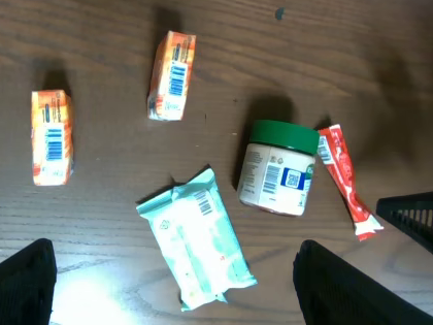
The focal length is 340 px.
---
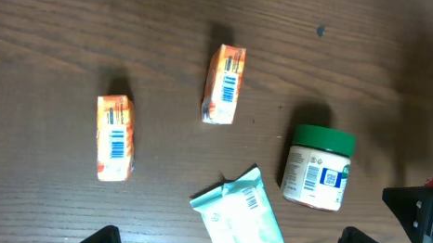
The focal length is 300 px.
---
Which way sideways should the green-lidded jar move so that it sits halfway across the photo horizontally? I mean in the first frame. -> Left.
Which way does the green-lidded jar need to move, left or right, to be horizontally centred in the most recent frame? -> Left.
